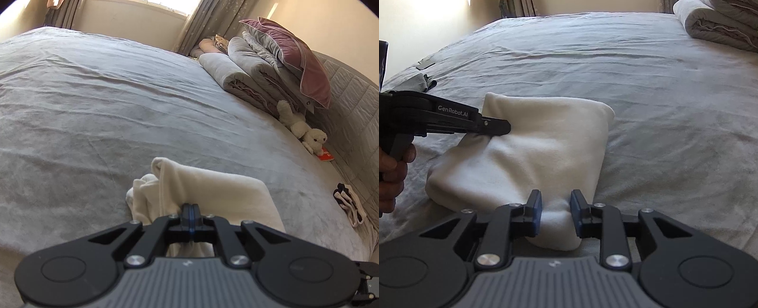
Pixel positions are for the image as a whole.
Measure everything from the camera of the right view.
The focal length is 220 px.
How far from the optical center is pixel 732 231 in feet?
0.477

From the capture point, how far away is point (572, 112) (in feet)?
0.703

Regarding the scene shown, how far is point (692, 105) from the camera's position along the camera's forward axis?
29.8 cm

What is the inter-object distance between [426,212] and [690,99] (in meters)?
0.404

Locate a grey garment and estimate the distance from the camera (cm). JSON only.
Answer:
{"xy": [419, 83], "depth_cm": 54.0}

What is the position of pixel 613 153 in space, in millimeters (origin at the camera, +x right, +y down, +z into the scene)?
(51, 0, 244)

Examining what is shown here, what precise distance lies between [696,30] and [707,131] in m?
0.625

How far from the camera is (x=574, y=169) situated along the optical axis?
171 millimetres

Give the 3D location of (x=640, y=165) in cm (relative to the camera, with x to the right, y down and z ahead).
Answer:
(7.6, 1.3, 22.3)

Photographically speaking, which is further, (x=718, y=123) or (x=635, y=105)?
(x=635, y=105)

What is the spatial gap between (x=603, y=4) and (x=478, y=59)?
2128 mm

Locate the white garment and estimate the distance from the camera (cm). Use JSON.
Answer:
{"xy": [546, 140], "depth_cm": 19.4}

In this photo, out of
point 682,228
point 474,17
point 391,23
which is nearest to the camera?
point 682,228

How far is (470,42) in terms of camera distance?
1.036 m

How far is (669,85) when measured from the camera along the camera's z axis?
35.8 cm

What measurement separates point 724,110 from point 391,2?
2166 mm

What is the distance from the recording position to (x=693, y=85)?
352mm

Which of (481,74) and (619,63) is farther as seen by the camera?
(481,74)

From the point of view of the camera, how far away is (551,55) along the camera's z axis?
1.830 feet
